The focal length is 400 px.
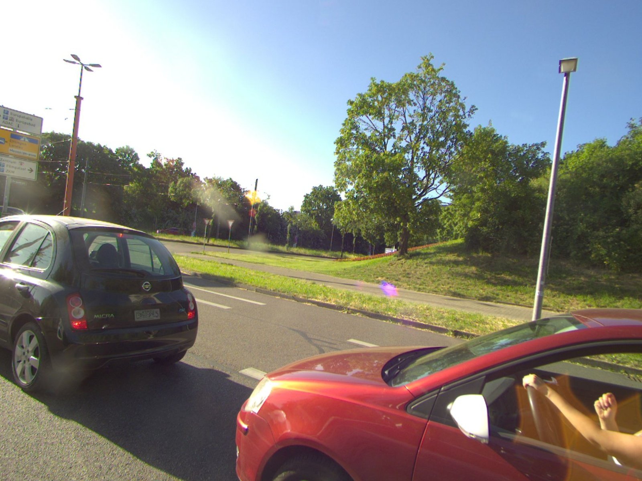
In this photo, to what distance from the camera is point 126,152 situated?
71.5m

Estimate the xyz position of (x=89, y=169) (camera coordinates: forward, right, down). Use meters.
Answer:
(60.55, -36.18, -10.65)

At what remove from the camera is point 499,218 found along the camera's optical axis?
67.3 feet

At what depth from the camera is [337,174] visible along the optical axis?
74.2 feet

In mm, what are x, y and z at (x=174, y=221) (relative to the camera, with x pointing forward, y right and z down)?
(73059, -27424, -3444)

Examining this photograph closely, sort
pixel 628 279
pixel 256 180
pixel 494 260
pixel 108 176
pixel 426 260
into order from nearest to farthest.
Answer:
pixel 628 279
pixel 494 260
pixel 426 260
pixel 256 180
pixel 108 176

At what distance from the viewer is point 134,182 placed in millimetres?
70564

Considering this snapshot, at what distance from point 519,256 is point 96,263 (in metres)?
20.1

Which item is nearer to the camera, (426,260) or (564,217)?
(564,217)

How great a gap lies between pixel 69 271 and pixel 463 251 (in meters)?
22.1

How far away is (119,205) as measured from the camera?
69720 millimetres

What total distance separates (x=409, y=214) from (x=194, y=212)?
63.2 metres

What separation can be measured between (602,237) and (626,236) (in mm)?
959

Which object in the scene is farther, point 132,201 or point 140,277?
point 132,201

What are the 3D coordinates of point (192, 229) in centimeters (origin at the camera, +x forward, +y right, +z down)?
(7421, -2446, -205)

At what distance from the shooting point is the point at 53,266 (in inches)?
161

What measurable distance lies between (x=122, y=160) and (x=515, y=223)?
223 feet

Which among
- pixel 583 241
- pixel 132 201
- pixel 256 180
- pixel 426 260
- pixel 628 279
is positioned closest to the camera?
pixel 628 279

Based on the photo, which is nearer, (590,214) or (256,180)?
(590,214)

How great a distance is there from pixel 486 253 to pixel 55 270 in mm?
21279

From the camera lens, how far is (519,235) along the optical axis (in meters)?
20.2

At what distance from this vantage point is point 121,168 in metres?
65.5

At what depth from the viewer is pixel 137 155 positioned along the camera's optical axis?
7452cm
